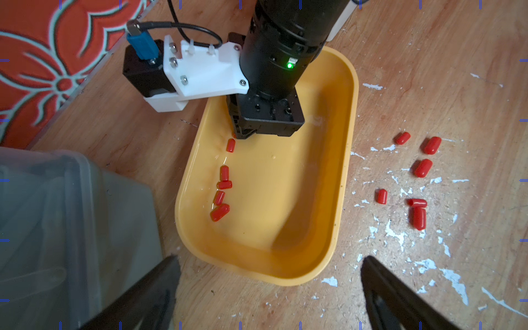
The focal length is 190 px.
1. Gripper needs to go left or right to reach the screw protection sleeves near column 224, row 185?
left
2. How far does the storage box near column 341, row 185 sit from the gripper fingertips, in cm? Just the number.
12.3
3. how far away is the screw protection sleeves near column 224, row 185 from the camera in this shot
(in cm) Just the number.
25.4
